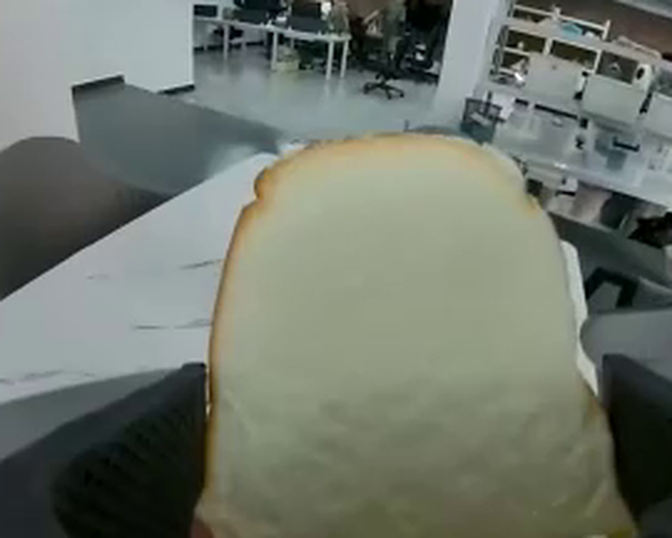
1. Which is closer to where the photo was taken from, point x=304, y=270 or the white marble table seen at x=143, y=290? Reply in plain English.
That would be point x=304, y=270.
2. Of point x=546, y=481 and point x=197, y=412, is the latter farther from the camera? True or false?
True
3. Looking at this photo, is point x=123, y=83 or point x=451, y=484 farther from where the picture was taken? Reply in plain English.
Probably point x=123, y=83.
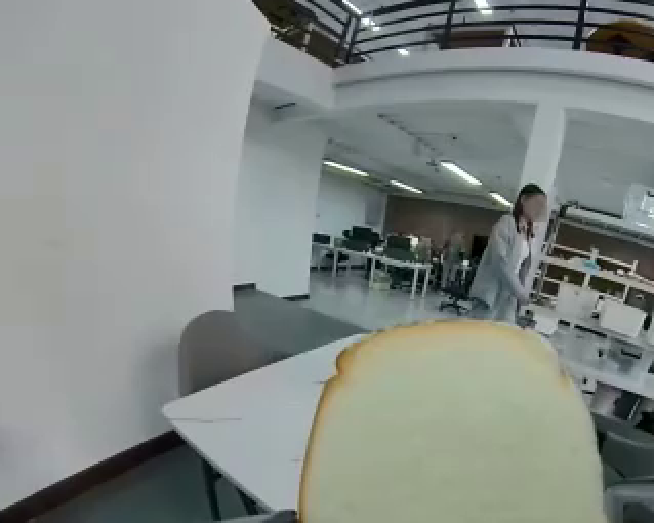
4. Which is closer to where the photo was taken from, the bread seen at x=466, y=511 or point x=253, y=243? Reply in plain English.
That would be the bread seen at x=466, y=511.
5. Of point x=253, y=458 and point x=497, y=78, is the latter farther from the camera? True or false?
True
6. Looking at this photo, is point x=431, y=489 or point x=189, y=513 farther from where the picture was taken? Reply in plain English.
Probably point x=189, y=513.
